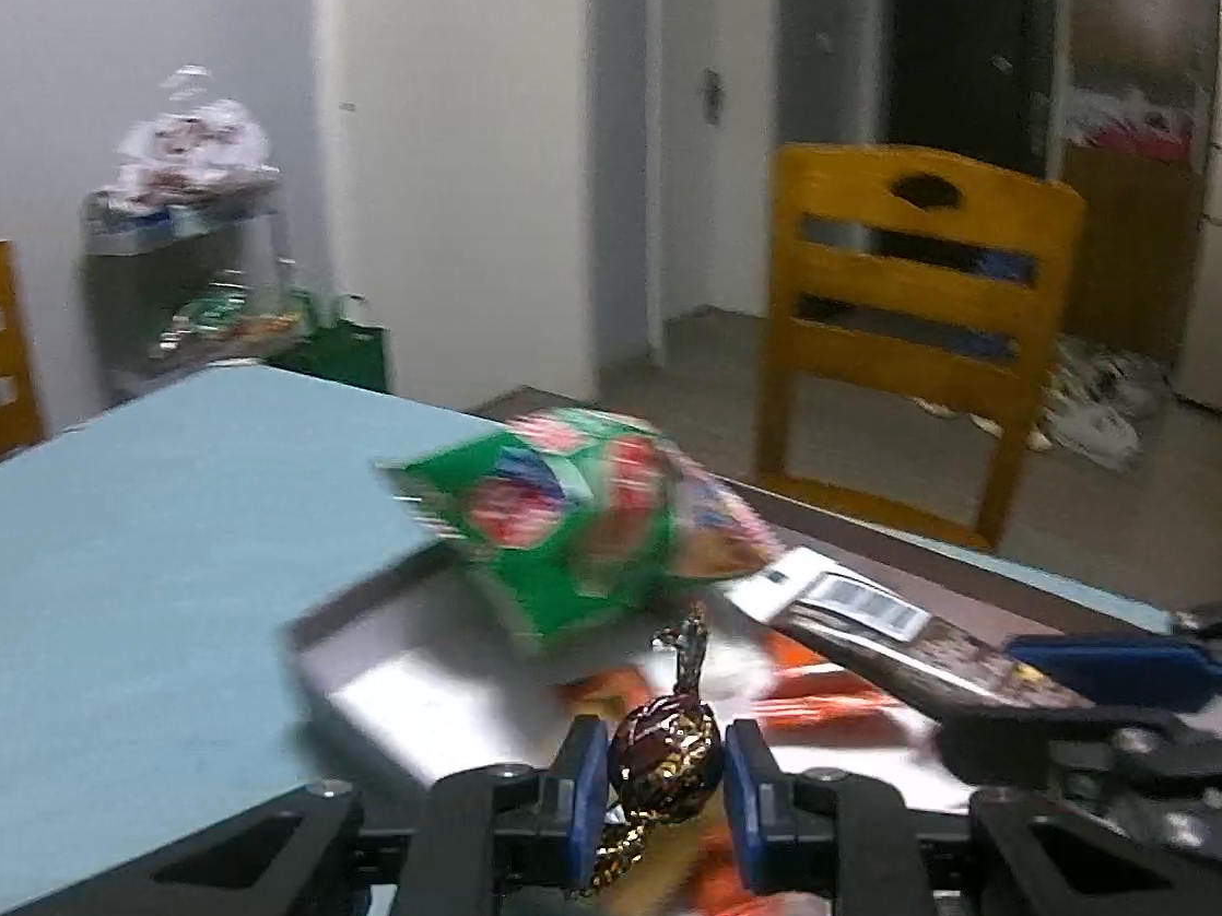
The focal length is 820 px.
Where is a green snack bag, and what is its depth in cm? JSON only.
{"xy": [579, 529], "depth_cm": 28.2}
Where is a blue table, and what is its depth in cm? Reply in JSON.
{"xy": [44, 577], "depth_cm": 36.1}
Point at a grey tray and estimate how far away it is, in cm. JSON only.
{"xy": [384, 627], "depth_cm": 30.5}
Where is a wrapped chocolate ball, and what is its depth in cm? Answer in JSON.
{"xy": [662, 766], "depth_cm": 13.9}
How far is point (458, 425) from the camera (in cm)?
52.6
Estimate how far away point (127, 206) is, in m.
1.047
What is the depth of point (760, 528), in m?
0.330
